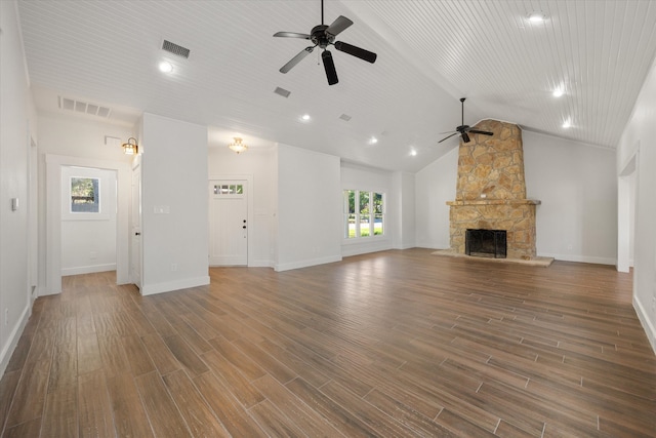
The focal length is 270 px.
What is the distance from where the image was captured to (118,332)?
2.89 m

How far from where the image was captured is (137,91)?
3.82 m

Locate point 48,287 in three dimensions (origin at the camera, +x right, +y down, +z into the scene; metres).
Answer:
(-4.45, 1.09, 4.34)

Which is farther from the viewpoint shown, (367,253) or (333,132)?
(367,253)

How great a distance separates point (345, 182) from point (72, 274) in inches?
269

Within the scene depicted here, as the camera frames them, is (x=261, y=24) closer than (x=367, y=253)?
Yes

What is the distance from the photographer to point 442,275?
17.9 feet

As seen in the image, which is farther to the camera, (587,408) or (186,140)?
(186,140)

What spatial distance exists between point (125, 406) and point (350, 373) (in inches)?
59.4

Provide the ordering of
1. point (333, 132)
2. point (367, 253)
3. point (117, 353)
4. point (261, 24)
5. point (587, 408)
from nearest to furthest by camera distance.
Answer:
point (587, 408) < point (117, 353) < point (261, 24) < point (333, 132) < point (367, 253)

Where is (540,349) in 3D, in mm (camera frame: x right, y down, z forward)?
(1913, 1171, 2451)

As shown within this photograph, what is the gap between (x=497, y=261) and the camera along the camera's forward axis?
23.3 ft

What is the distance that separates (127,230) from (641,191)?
7.65 m

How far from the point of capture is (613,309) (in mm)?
3430

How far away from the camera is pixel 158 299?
13.3 feet

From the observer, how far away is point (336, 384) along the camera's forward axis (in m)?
1.97

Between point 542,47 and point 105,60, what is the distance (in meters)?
4.99

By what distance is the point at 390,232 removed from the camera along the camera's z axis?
9812 mm

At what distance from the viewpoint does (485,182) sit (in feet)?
25.8

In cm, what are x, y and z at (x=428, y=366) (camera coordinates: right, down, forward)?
(81, 118, 218)

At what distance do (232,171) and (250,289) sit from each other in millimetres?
3269

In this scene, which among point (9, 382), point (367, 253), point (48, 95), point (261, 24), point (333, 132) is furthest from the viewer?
point (367, 253)

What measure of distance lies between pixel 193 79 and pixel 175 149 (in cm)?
130
